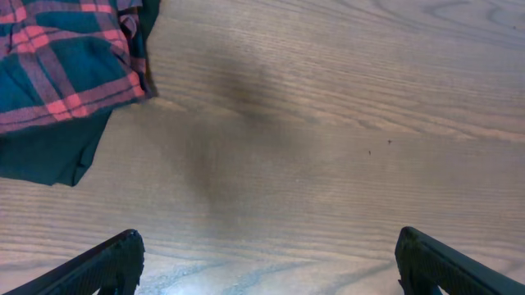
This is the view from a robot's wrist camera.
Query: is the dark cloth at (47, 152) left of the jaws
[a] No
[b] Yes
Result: b
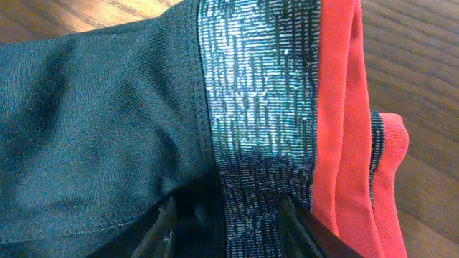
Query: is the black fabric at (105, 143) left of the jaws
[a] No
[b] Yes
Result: b
